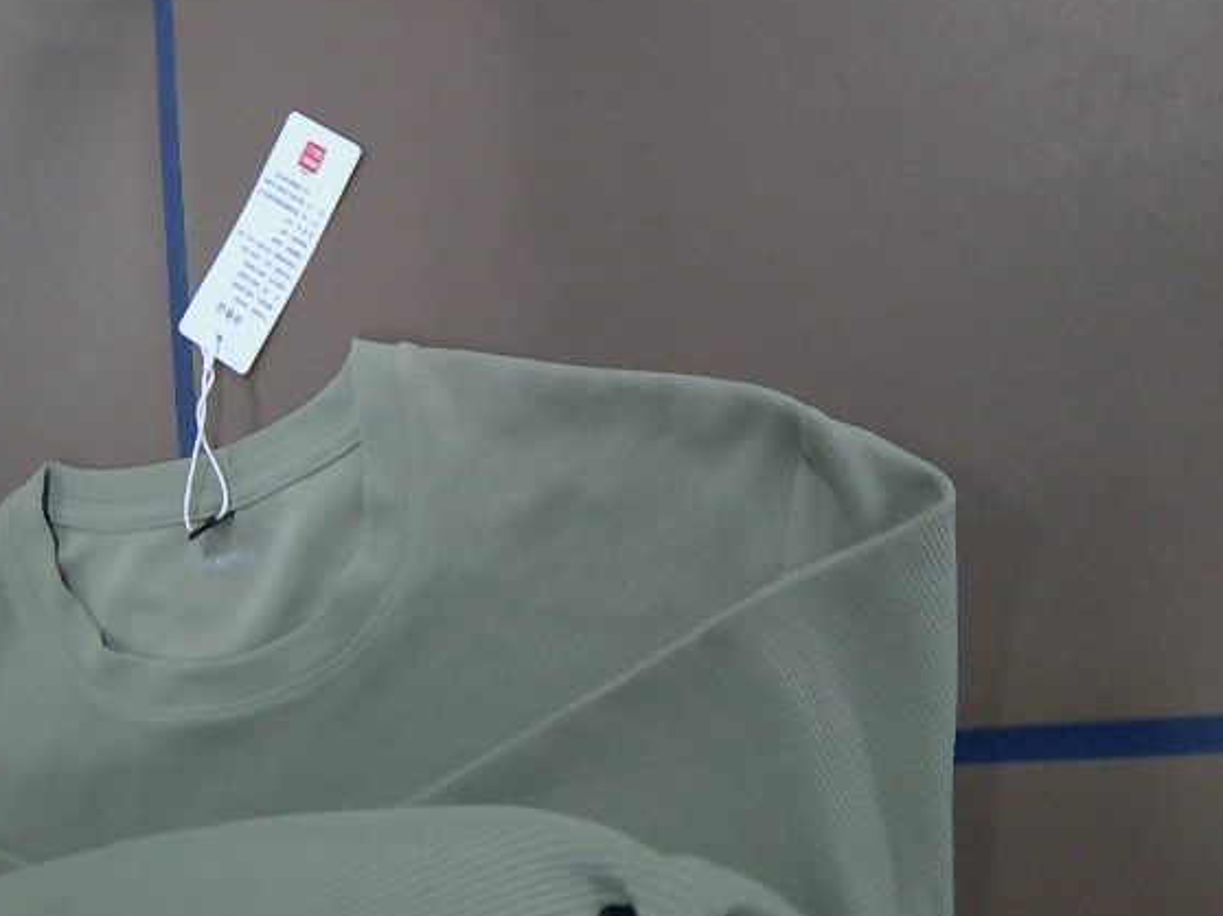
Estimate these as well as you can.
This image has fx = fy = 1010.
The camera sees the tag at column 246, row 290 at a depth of forty centimetres.
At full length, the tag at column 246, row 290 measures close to ten centimetres.
